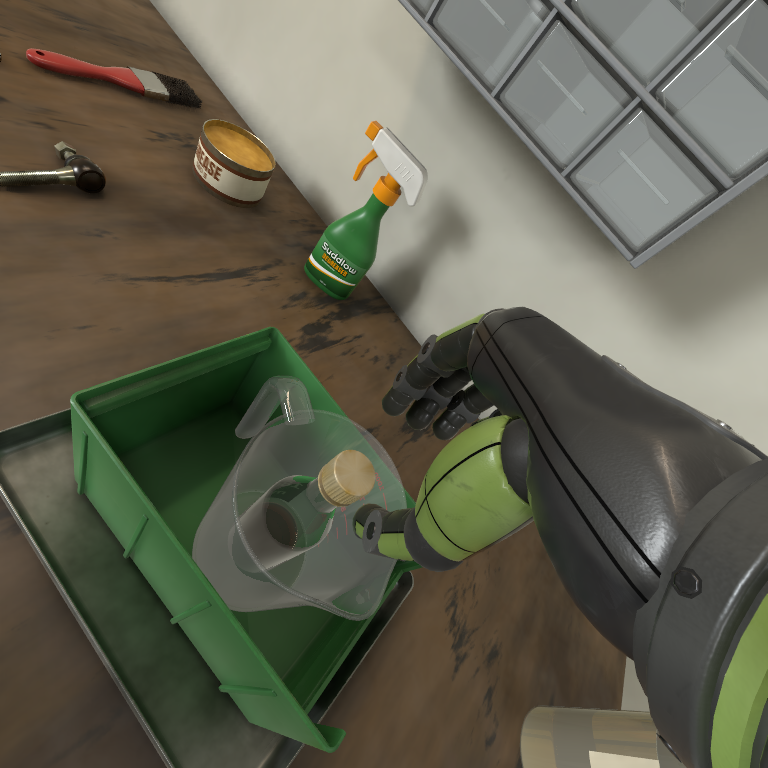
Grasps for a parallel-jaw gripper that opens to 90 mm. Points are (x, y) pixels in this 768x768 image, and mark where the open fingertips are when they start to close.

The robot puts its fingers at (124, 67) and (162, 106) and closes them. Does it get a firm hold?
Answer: Yes

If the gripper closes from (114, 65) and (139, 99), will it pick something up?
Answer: Yes

